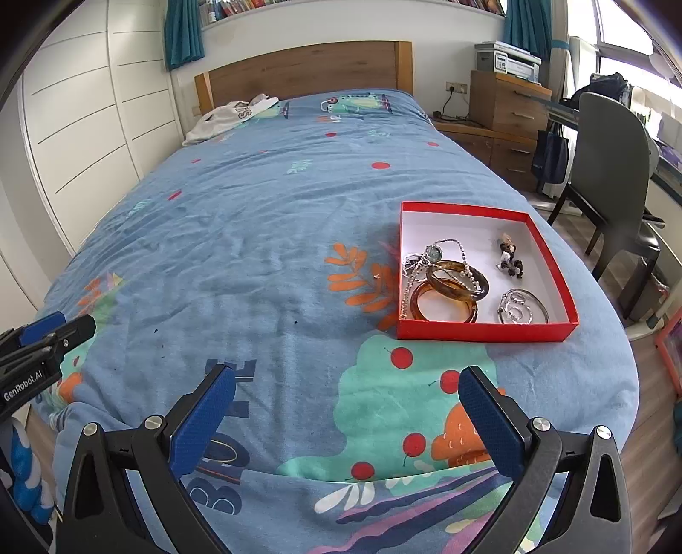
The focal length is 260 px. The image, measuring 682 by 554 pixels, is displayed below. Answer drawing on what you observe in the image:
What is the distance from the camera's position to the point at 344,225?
0.384 meters

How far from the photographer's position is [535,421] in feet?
0.196

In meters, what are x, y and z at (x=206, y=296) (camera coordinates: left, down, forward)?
(0.183, 0.008, 0.308)

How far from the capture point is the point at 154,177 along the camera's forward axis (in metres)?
0.805

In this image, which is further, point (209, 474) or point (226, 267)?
point (226, 267)

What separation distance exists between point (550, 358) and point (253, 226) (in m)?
0.446

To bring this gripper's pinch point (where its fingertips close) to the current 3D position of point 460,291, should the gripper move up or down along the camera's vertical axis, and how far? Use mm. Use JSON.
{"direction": "up", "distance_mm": 36}

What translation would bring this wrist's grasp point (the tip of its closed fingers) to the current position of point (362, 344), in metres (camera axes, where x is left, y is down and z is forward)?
(-0.013, 0.015, 0.121)

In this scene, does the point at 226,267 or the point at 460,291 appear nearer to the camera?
the point at 460,291

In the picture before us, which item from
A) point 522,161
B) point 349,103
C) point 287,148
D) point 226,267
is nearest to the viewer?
point 226,267

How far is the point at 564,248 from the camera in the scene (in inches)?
12.96

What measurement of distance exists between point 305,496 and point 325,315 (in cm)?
18.0

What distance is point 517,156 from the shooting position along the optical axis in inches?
53.16

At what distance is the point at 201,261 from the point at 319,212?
206mm

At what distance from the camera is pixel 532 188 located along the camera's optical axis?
150.8cm

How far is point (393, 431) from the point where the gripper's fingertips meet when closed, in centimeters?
10.7

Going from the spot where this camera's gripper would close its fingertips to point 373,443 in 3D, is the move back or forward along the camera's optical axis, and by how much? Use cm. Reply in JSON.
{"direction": "forward", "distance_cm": 5.9}

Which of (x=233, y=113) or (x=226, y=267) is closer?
(x=226, y=267)

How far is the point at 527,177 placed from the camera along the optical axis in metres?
1.450

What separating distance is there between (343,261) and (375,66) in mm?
1741

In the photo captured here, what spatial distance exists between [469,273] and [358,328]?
0.151 m

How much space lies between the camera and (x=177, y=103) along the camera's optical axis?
4.518ft

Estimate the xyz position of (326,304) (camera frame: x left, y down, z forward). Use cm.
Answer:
(2.3, 1.5, 28.4)

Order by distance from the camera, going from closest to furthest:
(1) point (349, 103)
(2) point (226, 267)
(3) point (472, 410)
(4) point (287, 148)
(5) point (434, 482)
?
(3) point (472, 410) < (5) point (434, 482) < (2) point (226, 267) < (4) point (287, 148) < (1) point (349, 103)

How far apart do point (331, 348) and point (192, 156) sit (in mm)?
1141

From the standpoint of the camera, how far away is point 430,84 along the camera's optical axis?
4.493 ft

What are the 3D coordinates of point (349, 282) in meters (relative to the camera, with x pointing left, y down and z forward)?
(-0.003, -0.009, 0.302)
